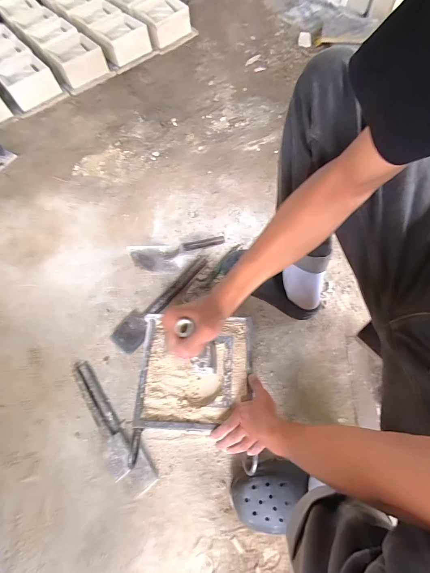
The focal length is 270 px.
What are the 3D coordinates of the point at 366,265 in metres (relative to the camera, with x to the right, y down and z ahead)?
(0.230, -0.032, 0.410)

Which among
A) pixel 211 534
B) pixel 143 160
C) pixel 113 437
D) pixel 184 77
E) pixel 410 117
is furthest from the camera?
pixel 184 77

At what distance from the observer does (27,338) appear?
29.53 inches

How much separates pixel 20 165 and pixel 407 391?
4.438 feet

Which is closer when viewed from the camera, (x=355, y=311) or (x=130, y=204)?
(x=355, y=311)

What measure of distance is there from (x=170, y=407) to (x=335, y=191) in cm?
47.0

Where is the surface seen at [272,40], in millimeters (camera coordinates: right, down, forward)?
(310, -1320, 1444)

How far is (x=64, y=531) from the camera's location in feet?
1.84

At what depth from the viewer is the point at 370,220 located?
0.40 m

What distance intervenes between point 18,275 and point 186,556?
2.746 feet

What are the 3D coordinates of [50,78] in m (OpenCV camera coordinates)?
(-0.709, -0.897, 1.161)

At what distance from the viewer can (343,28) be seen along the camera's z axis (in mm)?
1357

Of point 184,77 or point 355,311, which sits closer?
point 355,311

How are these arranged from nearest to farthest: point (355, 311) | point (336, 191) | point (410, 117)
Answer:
1. point (410, 117)
2. point (336, 191)
3. point (355, 311)

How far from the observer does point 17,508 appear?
0.59 meters

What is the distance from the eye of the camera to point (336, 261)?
0.79m

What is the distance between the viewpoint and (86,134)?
1.10m

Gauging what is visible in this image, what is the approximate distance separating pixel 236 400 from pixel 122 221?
67.1cm

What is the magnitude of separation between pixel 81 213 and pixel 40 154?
0.41 meters

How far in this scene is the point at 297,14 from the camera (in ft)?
5.15

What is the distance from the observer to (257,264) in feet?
1.22

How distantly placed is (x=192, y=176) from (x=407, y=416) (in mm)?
913

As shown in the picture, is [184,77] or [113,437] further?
[184,77]
